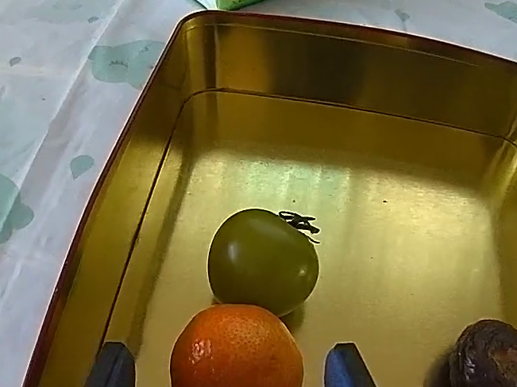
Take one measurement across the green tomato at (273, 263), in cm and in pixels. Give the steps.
Physical size ≈ 3.7 cm
Opposite edges: (210, 248), (318, 275)
Apparent size = √((318 − 210)² + (275 − 248)²) = 111 px
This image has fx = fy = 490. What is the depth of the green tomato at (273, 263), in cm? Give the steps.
Distance = focal length × physical size ÷ apparent size = 490 × 3.7 ÷ 111 = 16.3 cm
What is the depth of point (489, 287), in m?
0.18
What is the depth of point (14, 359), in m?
0.17
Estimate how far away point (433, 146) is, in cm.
21.8
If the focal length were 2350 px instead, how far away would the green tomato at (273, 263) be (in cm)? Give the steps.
Distance = focal length × physical size ÷ apparent size = 2350 × 3.7 ÷ 111 = 78.3 cm
